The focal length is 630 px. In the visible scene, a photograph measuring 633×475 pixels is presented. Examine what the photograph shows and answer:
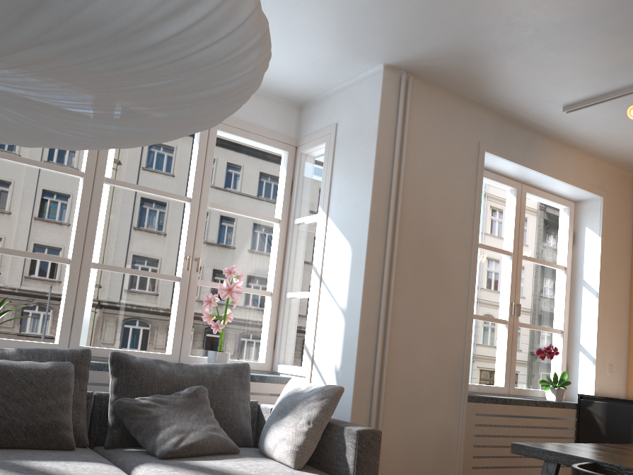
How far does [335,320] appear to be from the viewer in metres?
3.86

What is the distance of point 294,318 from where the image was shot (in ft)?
101

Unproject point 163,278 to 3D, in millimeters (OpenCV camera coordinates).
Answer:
(-980, 264, 4006)

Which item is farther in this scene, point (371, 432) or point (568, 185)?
point (568, 185)

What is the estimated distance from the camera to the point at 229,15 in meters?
1.18

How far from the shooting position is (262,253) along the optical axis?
5419 cm

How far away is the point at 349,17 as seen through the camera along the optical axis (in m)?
3.46

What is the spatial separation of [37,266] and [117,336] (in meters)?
9.37

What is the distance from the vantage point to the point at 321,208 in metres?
4.23

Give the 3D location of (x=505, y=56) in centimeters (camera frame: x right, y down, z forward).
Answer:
(110, -104, 369)

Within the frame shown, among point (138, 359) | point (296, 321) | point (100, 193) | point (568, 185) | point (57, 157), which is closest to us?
point (138, 359)

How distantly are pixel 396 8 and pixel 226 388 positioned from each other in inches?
87.6

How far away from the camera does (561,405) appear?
15.2 feet

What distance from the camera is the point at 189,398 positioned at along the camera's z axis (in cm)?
318

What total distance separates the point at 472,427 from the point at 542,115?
2205 mm

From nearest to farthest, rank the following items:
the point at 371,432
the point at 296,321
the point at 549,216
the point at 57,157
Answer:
the point at 371,432
the point at 296,321
the point at 549,216
the point at 57,157

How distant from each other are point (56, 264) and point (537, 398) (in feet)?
177

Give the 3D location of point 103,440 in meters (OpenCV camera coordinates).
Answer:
(-1.08, 1.03, 3.12)

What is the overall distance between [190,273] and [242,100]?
269 centimetres

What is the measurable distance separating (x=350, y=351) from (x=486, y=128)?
1902 millimetres

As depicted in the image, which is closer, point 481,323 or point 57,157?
point 481,323

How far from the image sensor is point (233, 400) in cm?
342
